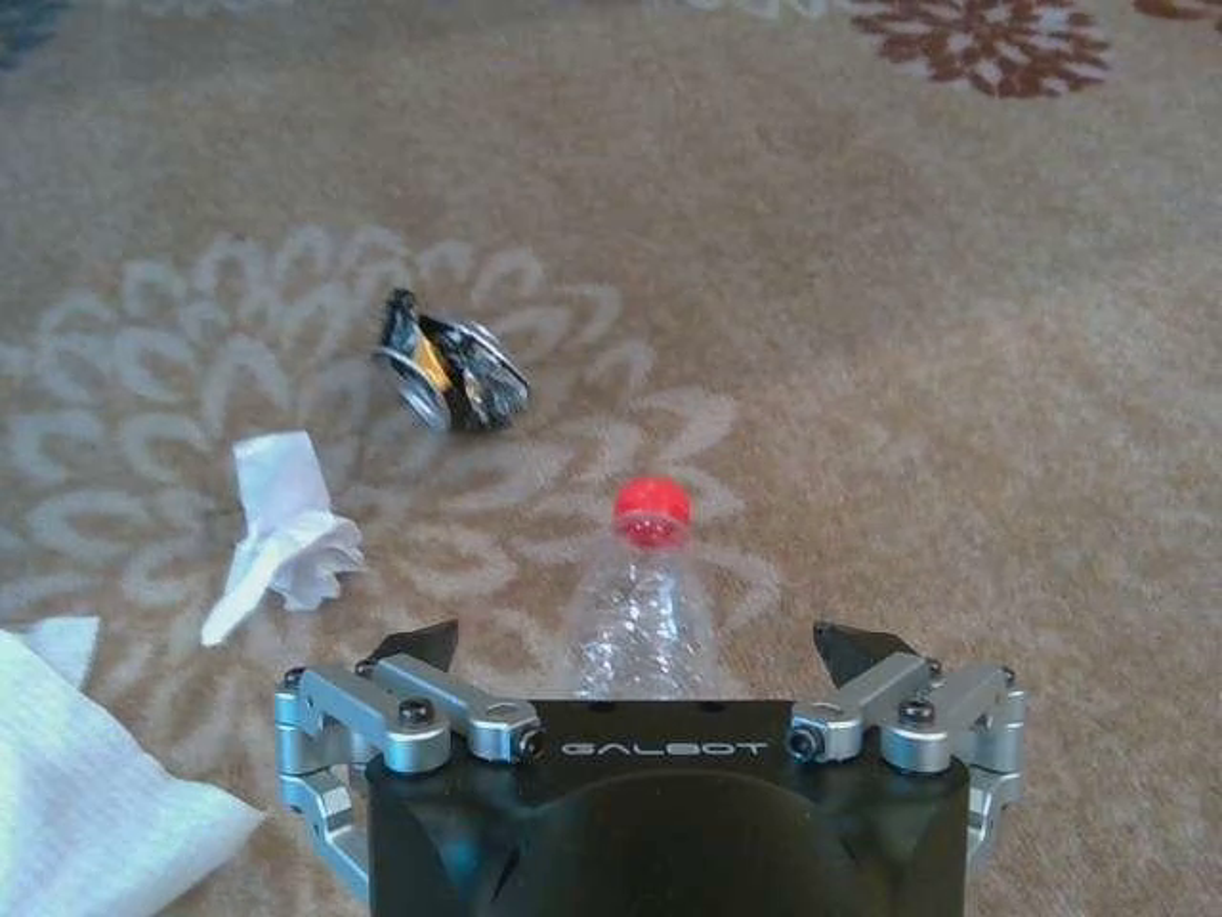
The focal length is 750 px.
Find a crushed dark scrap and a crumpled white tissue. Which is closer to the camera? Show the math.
Crushed dark scrap: at (453, 369), depth ≈ 33.9 cm
Crumpled white tissue: at (283, 537), depth ≈ 29.8 cm
Comparison: 29.8 < 33.9
Closer: crumpled white tissue
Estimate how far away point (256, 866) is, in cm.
26.6
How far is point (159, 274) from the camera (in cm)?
43.6
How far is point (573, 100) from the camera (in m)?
0.55
